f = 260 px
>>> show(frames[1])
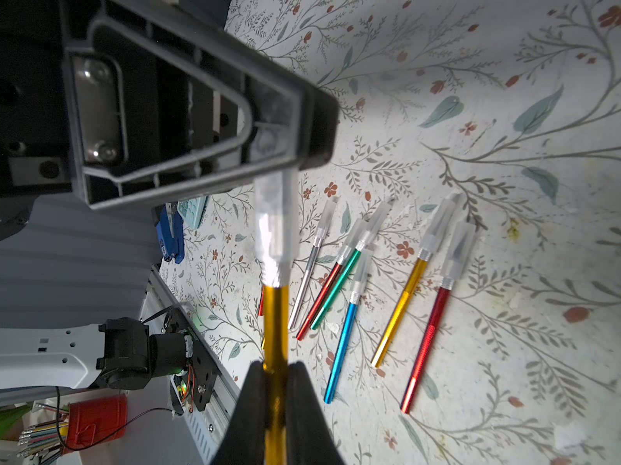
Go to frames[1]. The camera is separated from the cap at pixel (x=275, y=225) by 69 mm.
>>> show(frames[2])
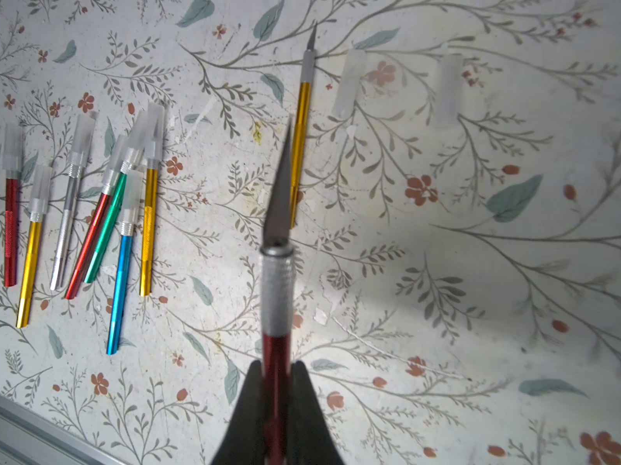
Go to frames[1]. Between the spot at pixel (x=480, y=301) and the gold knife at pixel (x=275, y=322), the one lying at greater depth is the spot at pixel (x=480, y=301).
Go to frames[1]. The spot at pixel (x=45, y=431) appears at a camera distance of 504 mm.
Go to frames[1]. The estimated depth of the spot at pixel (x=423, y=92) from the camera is 249 mm.
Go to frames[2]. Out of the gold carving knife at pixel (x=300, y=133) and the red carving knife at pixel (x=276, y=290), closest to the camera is the red carving knife.
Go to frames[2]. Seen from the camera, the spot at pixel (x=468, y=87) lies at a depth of 170 mm.
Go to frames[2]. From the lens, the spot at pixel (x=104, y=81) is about 202 mm away.
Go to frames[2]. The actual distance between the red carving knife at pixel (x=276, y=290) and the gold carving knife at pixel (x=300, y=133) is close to 128 mm.
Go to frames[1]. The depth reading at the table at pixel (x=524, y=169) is 194 mm.
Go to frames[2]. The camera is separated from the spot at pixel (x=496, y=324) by 170 mm.
